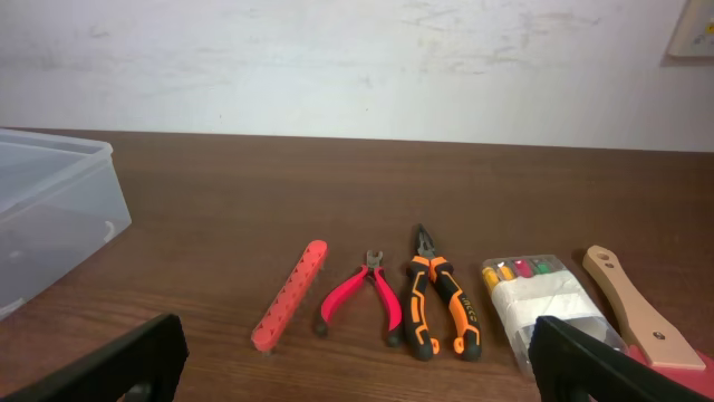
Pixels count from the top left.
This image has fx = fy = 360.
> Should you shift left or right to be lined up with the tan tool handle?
right
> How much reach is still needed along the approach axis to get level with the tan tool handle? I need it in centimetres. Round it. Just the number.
13
